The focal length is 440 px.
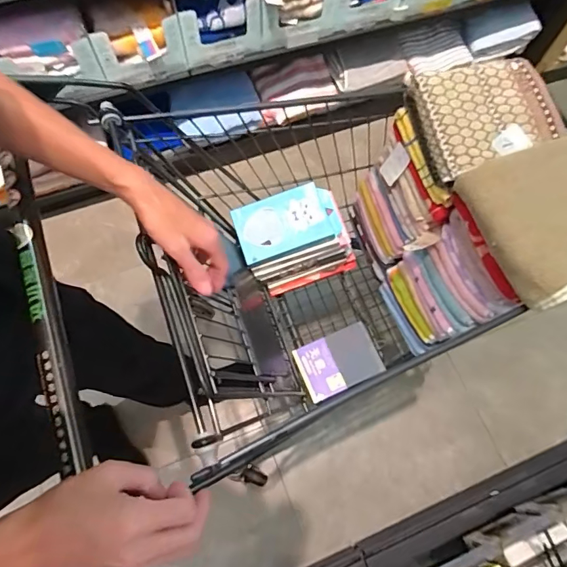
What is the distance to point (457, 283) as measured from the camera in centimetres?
72.5

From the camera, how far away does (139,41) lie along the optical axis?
102.1cm

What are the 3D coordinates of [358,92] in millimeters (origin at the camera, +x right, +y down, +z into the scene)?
(251, -633, 1435)

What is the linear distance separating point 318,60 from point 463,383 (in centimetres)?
112.7

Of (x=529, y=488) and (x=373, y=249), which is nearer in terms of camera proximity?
(x=373, y=249)

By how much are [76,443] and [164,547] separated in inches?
4.66

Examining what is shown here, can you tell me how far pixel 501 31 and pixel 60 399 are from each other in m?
1.83

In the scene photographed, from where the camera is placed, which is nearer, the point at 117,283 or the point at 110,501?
the point at 110,501

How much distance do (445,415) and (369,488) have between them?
1.027 feet

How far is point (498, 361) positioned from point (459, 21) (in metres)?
1.17

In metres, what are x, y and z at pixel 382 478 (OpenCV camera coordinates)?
(0.285, 0.553, 1.254)

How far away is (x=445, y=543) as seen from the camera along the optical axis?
3.419 feet

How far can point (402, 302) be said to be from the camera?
863mm

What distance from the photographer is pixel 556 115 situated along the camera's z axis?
66.8 centimetres

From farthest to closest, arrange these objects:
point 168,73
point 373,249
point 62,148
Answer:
point 168,73 > point 373,249 > point 62,148

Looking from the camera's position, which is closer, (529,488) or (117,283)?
(529,488)

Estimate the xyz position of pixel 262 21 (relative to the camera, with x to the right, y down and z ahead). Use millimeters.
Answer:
(-52, -653, 1081)

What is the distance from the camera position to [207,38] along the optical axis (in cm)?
106.4

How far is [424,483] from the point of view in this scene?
1.23m

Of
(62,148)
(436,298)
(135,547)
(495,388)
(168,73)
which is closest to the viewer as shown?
(135,547)

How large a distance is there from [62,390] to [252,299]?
1.845 feet

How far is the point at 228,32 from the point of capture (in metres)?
1.07

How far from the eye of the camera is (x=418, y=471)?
1248mm
